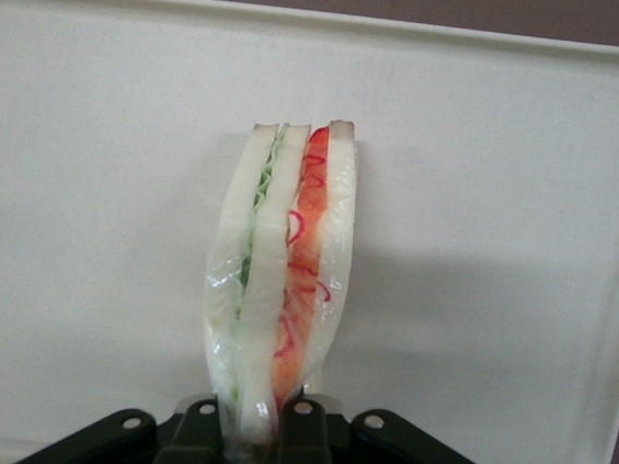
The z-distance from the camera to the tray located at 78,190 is 8.8 inches.
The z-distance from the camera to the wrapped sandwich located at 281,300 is 5.2 inches.
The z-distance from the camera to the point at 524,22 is 8.3 inches.
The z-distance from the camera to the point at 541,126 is 8.5 inches.
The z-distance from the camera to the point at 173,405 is 9.4 inches.
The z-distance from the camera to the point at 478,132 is 8.5 inches.
